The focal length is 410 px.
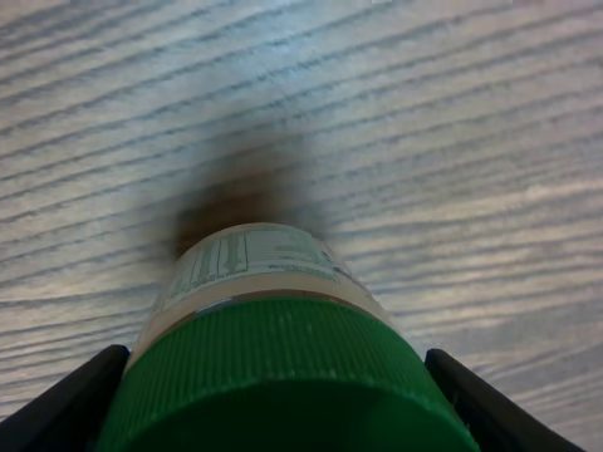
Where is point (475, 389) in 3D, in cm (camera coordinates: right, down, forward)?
(3.1, 2.9, 7.5)

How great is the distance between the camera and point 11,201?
0.139 meters

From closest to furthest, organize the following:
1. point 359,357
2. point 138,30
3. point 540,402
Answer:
point 359,357 < point 138,30 < point 540,402

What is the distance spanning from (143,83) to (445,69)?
0.108m

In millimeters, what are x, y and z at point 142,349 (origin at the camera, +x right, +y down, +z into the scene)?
(-30, 24, 75)

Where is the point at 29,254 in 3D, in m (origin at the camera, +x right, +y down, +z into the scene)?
(-0.101, 0.011, 0.144)

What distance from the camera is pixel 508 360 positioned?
0.592 feet

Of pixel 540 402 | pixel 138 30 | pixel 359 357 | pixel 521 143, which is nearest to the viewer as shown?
pixel 359 357

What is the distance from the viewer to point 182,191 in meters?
0.147

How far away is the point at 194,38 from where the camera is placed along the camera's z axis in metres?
0.138

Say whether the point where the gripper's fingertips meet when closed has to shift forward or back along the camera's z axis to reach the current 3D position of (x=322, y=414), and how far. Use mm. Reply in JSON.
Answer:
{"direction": "back", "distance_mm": 36}

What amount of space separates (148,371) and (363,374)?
35mm

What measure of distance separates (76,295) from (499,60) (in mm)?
181

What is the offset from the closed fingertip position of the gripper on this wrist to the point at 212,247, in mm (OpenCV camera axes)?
(-17, -28, 15)

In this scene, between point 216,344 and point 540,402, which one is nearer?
point 216,344

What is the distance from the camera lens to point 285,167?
0.495ft

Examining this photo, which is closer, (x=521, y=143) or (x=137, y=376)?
(x=137, y=376)

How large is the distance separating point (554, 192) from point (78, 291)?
0.190m

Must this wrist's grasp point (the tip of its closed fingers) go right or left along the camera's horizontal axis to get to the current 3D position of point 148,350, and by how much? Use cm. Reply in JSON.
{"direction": "left", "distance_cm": 2.0}

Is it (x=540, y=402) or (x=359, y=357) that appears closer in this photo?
(x=359, y=357)

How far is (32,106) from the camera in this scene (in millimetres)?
134

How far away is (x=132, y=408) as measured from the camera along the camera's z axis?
59 millimetres

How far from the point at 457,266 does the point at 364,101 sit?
0.248ft

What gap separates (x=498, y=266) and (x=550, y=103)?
2.57 inches

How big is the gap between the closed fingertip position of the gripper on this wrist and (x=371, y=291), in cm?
7.9

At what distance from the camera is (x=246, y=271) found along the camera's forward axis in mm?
88

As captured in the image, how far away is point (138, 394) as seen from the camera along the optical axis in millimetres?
62
